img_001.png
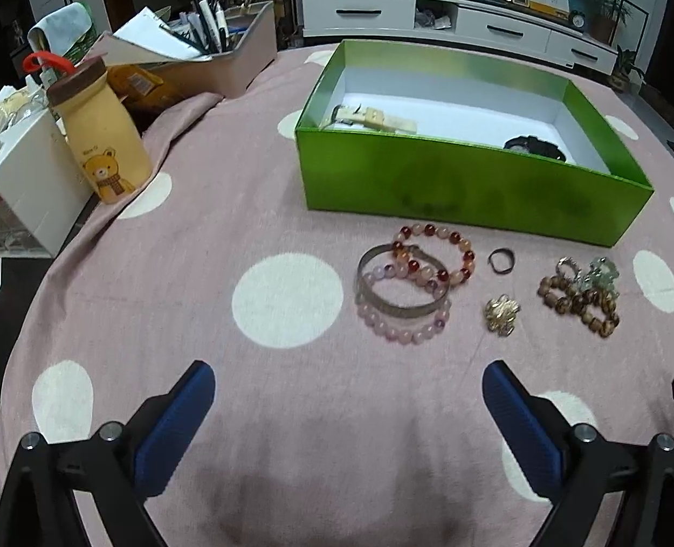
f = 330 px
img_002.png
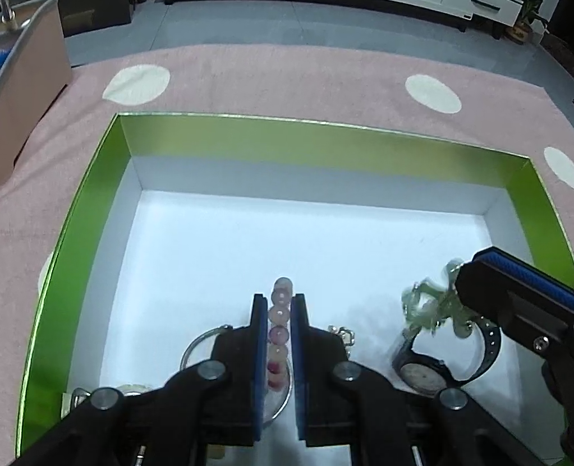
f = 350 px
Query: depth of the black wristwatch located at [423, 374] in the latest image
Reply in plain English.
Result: Roughly 0.169 metres from the viewpoint.
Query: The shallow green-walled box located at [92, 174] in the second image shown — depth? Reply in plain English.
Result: About 0.152 metres.
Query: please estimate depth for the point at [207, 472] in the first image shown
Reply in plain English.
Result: The point at [207, 472] in the first image shown sits about 0.149 metres away.
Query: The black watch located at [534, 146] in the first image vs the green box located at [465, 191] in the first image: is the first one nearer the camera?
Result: nope
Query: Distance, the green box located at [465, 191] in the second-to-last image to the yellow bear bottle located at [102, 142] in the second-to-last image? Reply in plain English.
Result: 0.307 metres
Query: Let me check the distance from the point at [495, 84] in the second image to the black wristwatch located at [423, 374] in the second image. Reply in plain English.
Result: 0.420 metres
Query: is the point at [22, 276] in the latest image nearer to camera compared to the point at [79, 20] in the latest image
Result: yep
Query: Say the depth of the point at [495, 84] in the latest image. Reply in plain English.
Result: Roughly 0.388 metres from the viewpoint.
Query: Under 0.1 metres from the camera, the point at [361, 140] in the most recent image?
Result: nope
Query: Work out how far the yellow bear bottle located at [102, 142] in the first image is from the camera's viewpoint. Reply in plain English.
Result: 0.226 metres or so.
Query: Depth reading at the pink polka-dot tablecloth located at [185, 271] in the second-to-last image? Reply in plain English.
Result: Depth: 0.225 metres.
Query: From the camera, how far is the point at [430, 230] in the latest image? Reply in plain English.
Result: Maybe 0.242 metres.
